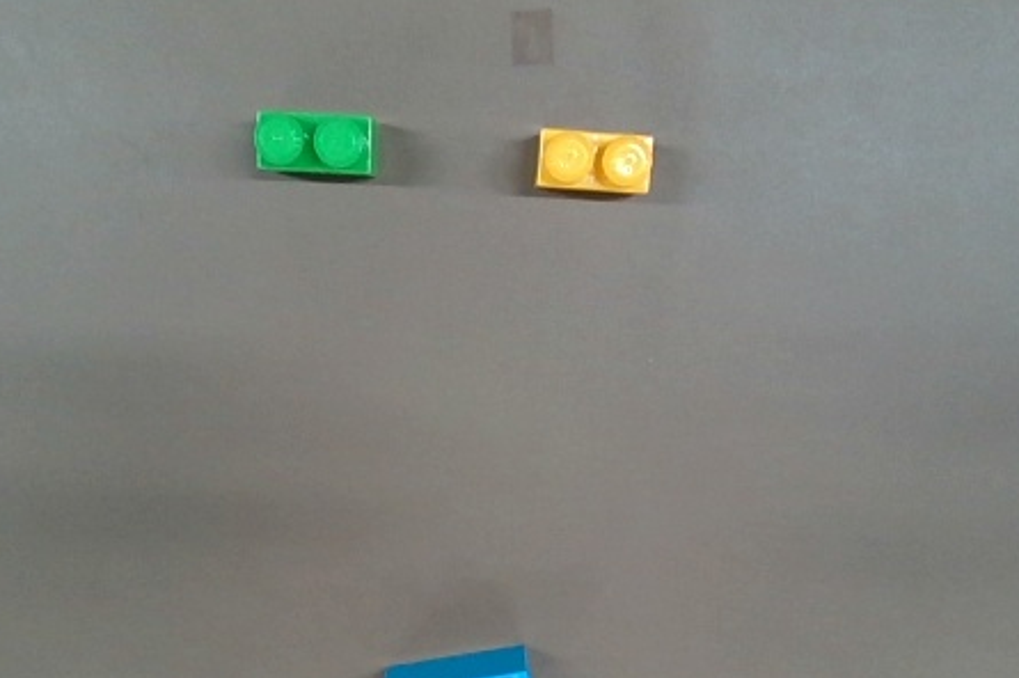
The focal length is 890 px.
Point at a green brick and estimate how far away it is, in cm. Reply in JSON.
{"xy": [296, 140], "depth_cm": 46.8}
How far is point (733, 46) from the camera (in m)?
0.508
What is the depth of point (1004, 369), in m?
0.550
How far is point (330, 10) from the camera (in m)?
0.502
